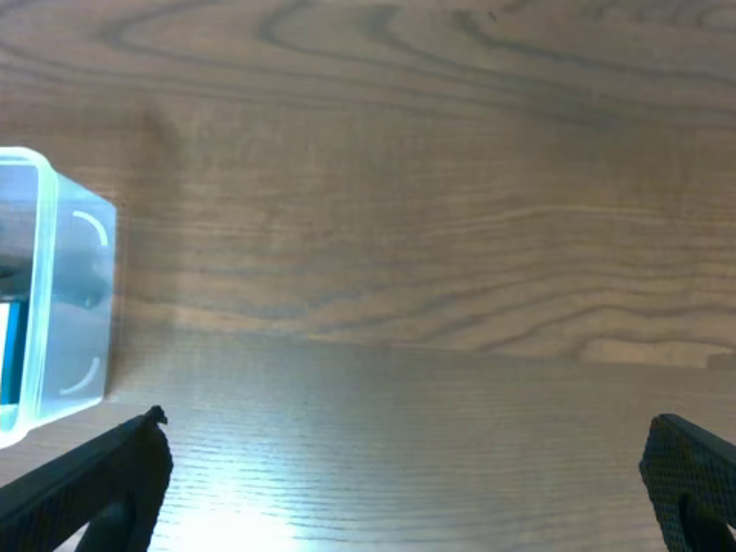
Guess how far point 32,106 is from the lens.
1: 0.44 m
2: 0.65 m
1: 0.44 m

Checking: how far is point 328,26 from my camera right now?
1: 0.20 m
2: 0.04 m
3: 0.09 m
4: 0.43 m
4: 0.43 m

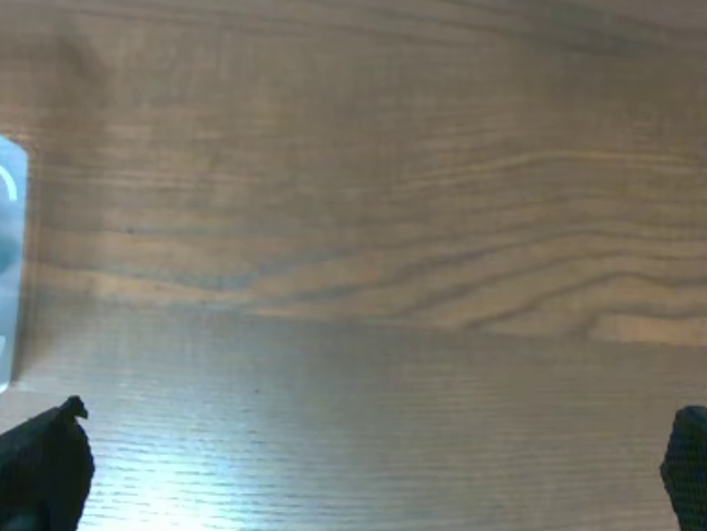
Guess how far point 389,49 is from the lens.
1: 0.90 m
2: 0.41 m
2: 0.41 m

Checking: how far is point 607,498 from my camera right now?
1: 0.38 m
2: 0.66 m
1: 0.38 m

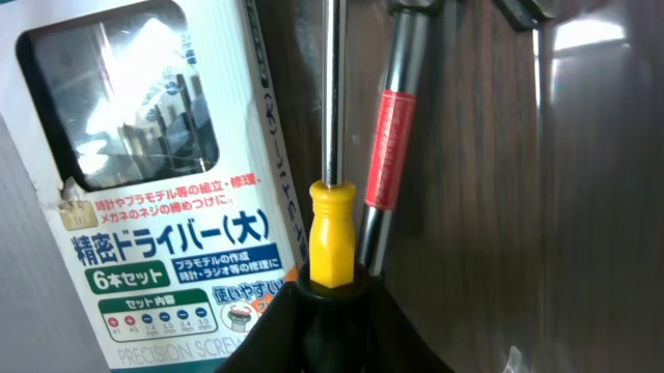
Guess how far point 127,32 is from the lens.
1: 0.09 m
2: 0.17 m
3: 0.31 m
1: 0.09 m

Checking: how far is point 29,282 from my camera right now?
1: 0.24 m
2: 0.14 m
2: 0.14 m

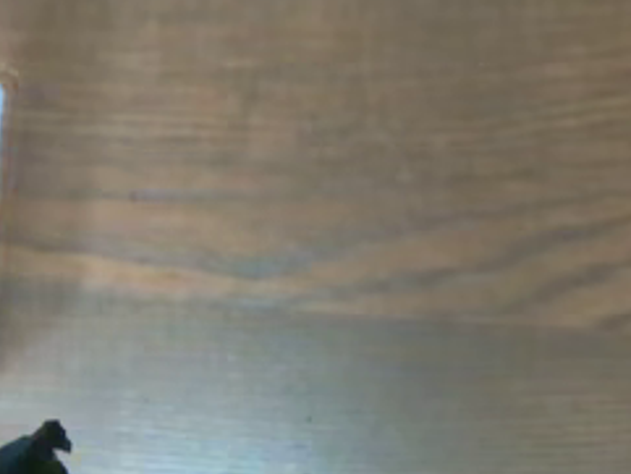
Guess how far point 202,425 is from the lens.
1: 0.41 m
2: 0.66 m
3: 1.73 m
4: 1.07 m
1: 0.41 m

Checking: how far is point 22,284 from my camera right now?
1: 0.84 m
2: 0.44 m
2: 0.44 m

